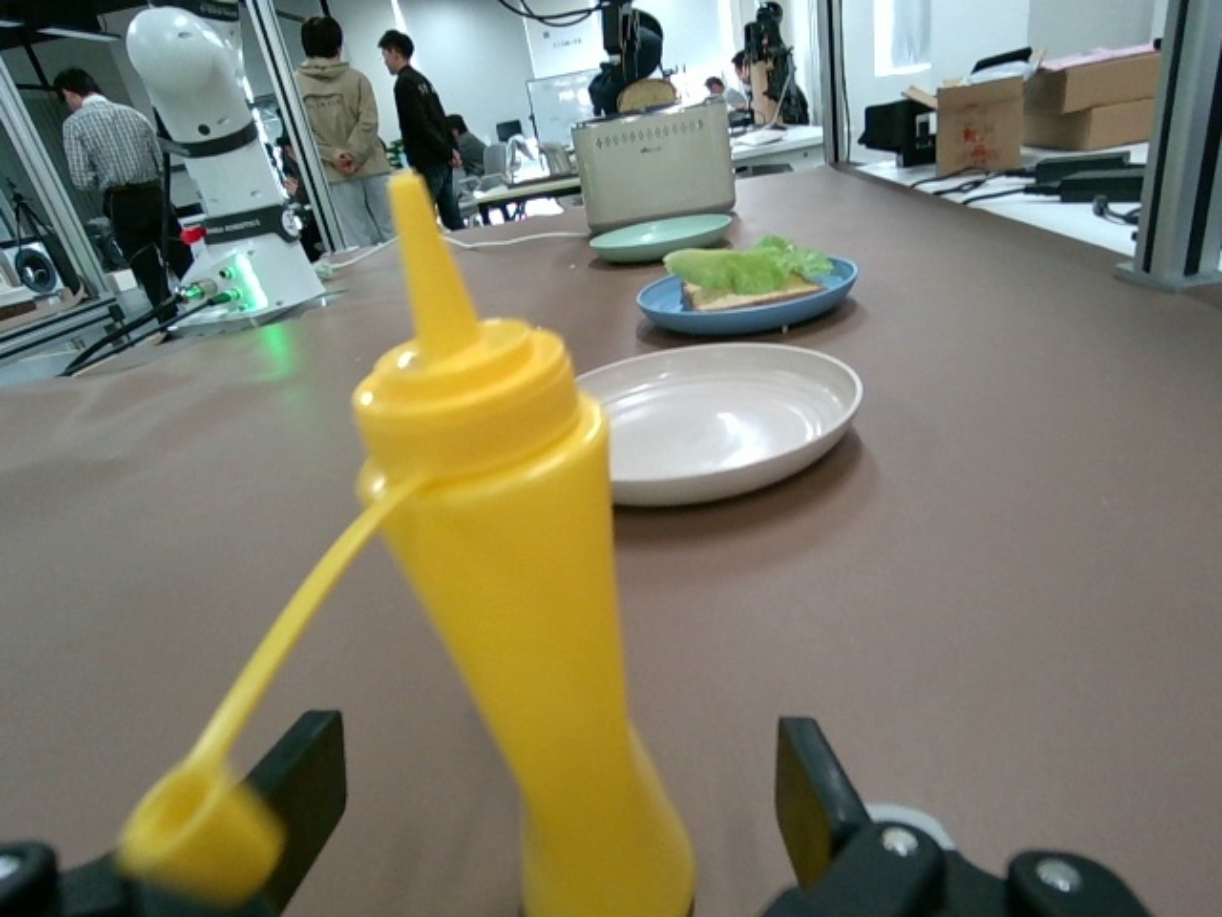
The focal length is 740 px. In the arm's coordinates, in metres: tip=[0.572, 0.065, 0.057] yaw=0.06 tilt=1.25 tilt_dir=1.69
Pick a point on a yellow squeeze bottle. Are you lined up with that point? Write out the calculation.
Yellow squeeze bottle: at (472, 411)
Where the gripper would land if lowered straight down: (616, 904)
Offset right in the image ≈ 0.005 m (measured parallel to the ground, though from here the point appears left of the landing spot)
Offset up in the image ≈ -0.020 m (measured parallel to the ground, though from here the point appears above the landing spot)
Image right, in the arm's axes = (cos(yaw), sin(yaw)) = (cos(0.06), sin(0.06)) = (0.998, 0.060)
Image up, in the arm's axes = (-sin(yaw), cos(yaw)) = (-0.060, 0.998)
Move = offset right × image right + offset up × image up = 0.005 × (0.998, 0.060) + (-0.020) × (-0.060, 0.998) = (0.006, -0.020) m
New position = tip + move = (0.572, 0.065) + (0.006, -0.020) = (0.578, 0.045) m
Distance to move = √(0.006² + (-0.020)²) = 0.021 m
Lined up (within 0.02 m)? 0.021 ≥ 0.02, so no
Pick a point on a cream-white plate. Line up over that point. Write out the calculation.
Cream-white plate: at (715, 421)
Where the gripper would land if lowered straight down: (616, 904)
Offset right in the image ≈ 0.065 m
Offset up in the image ≈ 0.292 m
Image right, in the arm's axes = (cos(yaw), sin(yaw)) = (cos(0.06), sin(0.06)) = (0.998, 0.060)
Image up, in the arm's axes = (-sin(yaw), cos(yaw)) = (-0.060, 0.998)
Move = offset right × image right + offset up × image up = 0.065 × (0.998, 0.060) + 0.292 × (-0.060, 0.998) = (0.047, 0.295) m
New position = tip + move = (0.572, 0.065) + (0.047, 0.295) = (0.619, 0.360) m
Distance to move = √(0.047² + 0.295²) = 0.299 m
Lined up already (within 0.02 m)? 0.299 ≥ 0.02, so no
